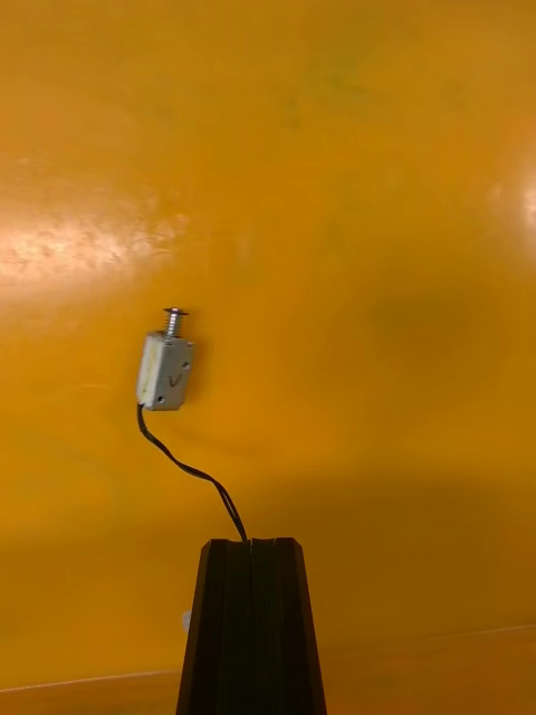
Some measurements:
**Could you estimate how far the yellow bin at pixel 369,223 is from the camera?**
I'd say 132 millimetres.

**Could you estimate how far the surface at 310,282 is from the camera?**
I'd say 134 millimetres.

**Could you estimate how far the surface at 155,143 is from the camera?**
I'd say 126 millimetres.

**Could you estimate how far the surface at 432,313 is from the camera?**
I'd say 136 millimetres.

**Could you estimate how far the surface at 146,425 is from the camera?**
I'd say 138 millimetres.

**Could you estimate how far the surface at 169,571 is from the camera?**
I'd say 145 millimetres.

